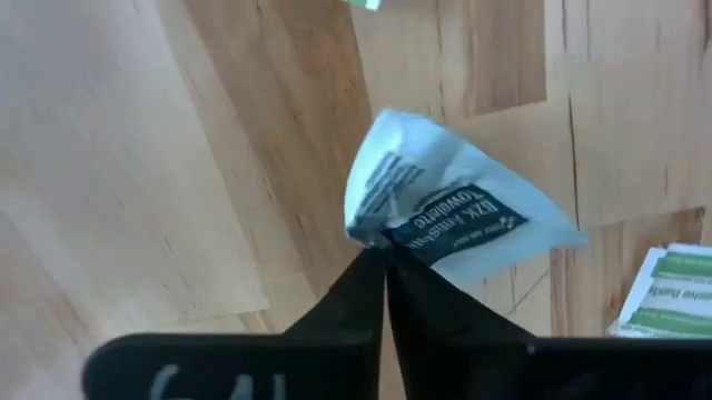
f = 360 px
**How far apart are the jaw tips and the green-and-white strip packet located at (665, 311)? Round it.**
8 centimeters.

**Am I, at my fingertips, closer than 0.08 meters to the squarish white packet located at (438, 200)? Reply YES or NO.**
YES.

